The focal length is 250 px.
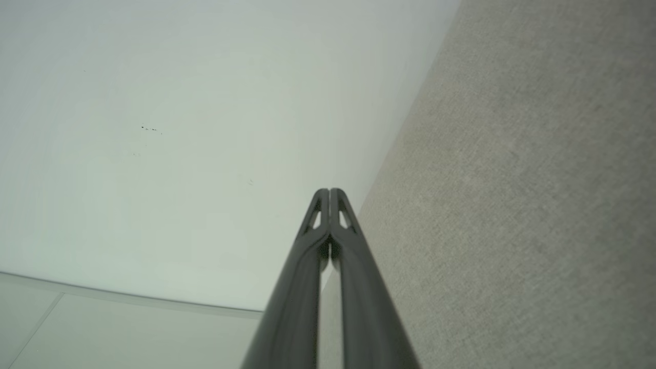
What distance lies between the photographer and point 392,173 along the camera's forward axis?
1.206 feet

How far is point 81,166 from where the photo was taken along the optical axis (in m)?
0.61

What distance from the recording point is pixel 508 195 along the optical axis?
0.17m

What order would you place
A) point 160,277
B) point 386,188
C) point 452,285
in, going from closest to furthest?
point 452,285
point 386,188
point 160,277

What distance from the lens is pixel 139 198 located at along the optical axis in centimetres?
66.0

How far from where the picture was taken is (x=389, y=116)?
0.58m

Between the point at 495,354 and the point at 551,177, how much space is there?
0.11 m

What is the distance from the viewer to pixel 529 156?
157 mm

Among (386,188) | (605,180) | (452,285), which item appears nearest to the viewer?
(605,180)

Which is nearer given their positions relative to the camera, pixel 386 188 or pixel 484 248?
pixel 484 248

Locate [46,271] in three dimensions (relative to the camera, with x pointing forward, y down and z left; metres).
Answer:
(0.808, 0.307, 0.954)

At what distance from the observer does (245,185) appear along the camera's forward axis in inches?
26.59

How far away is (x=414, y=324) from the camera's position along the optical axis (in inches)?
9.04

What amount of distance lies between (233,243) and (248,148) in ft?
1.09

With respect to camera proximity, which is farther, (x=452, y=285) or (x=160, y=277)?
(x=160, y=277)

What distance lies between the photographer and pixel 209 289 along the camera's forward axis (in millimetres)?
892

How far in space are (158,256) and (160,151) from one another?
14.89 inches

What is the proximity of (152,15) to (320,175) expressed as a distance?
1.553 feet

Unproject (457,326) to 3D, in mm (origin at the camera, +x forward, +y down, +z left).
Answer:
(182, 107, -97)

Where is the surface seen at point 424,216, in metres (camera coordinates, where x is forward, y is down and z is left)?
(0.252, 0.035, -0.099)

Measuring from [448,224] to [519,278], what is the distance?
0.239ft

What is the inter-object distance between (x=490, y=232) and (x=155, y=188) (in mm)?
730

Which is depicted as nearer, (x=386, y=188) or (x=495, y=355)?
(x=495, y=355)
